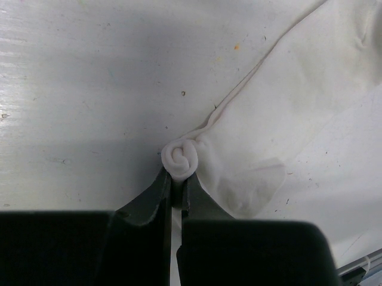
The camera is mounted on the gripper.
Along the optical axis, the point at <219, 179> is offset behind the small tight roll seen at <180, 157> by 0.036 metres.
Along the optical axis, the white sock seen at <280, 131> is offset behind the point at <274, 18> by 0.044 metres.
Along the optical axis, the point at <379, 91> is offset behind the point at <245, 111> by 0.067 metres.
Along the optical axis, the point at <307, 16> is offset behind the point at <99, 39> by 0.047 metres.
